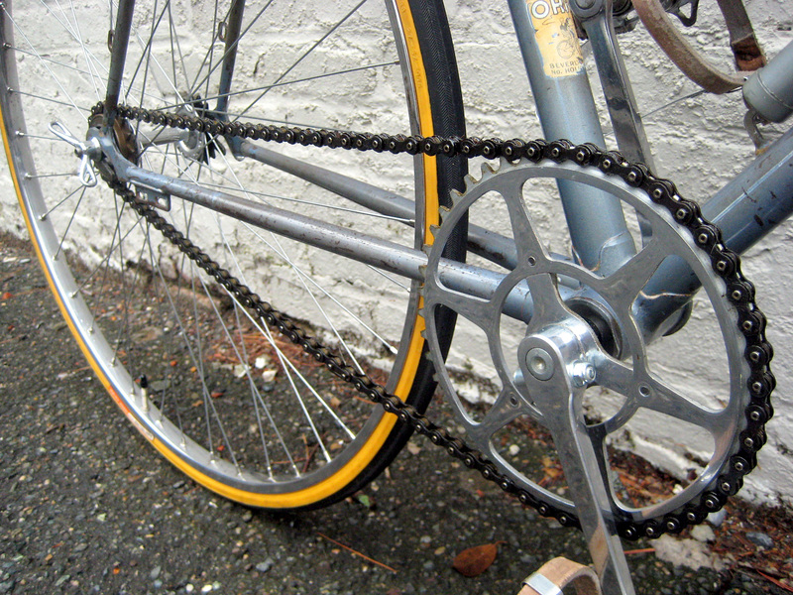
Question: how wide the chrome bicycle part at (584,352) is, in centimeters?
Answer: About 21.6 cm.

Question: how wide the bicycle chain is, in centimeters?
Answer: About 17.5 cm.

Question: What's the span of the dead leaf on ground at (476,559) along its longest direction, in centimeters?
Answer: About 4.4 cm.

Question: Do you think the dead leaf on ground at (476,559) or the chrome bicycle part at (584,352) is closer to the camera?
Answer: The chrome bicycle part.

